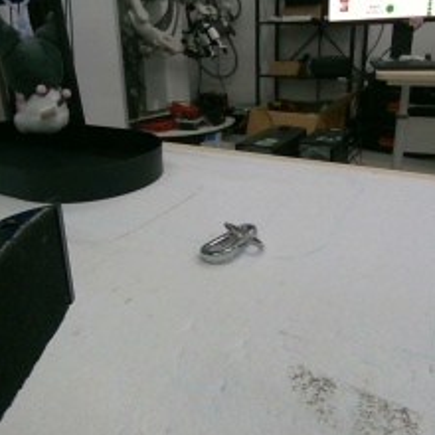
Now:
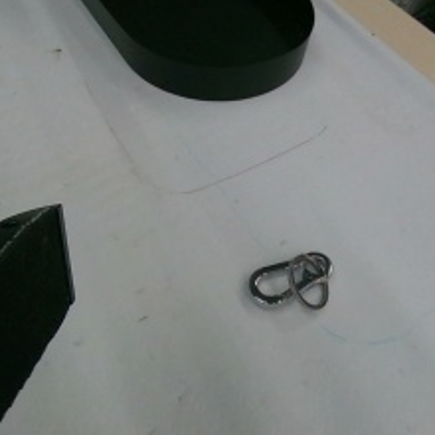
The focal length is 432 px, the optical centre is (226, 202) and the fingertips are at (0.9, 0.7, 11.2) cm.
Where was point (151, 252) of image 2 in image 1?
[110, 269]
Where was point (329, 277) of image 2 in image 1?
[255, 234]
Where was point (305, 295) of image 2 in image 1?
[246, 248]
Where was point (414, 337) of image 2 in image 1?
[334, 241]
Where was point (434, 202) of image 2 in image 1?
[296, 193]
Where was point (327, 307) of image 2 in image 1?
[265, 249]
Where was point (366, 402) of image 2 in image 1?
[330, 276]
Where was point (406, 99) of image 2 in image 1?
[245, 166]
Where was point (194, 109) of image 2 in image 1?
[98, 204]
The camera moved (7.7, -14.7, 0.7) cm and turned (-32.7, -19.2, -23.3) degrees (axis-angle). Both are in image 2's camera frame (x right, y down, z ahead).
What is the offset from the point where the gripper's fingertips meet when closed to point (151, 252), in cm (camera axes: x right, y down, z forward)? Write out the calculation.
Same point in image 1: (110, 269)
Lens distortion: small
Without the rotation = (110, 269) rotated by (32.7, 19.2, 23.3) degrees = (289, -8)
Disparity in y = -8 - 252 = -260 px
Pixels from centre = -8 - 202 = -210 px
Depth = (focal length · move down - pixels from centre · move ahead) / disparity = (432 · (-14.7) - (-210) · 0.7) / (-260) = (-6350.4 - (-147)) / (-260) = -6203.4 / (-260) = 23.9 cm
Right of the camera = (x - centre x) · depth / focal length = (151 - 226) · 23.9 / 432 = -4.1 cm
Down from the camera = (y - centre y) · depth / focal length = (252 - 202) · 23.9 / 432 = 2.8 cm
Offset = (right, down, depth) - fingertips = (-4.1, 2.8, 23.9) - (0.9, 0.7, 11.2) = (-5.0, 2.1, 12.7) cm
Would the fingertips close on that exact spot? no
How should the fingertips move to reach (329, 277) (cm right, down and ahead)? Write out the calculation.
Same point in image 1: (255, 234)
Lens distortion: small
Without the rotation = (255, 234) rotated by (32.7, 19.2, 23.3) degrees = (463, 11)
Disparity in y = 11 - 277 = -266 px
Pixels from centre = 11 - 202 = -191 px
Depth = (focal length · move down - pixels from centre · move ahead) / disparity = (432 · (-14.7) - (-191) · 0.7) / (-266) = (-6350.4 - (-133.7)) / (-266) = -6216.7 / (-266) = 23.4 cm
Right of the camera = (x - centre x) · depth / focal length = (329 - 226) · 23.4 / 432 = 5.6 cm
Down from the camera = (y - centre y) · depth / focal length = (277 - 202) · 23.4 / 432 = 4.1 cm
Offset = (right, down, depth) - fingertips = (5.6, 4.1, 23.4) - (0.9, 0.7, 11.2) = (4.7, 3.4, 12.2) cm
Would the fingertips close on that exact spot? no
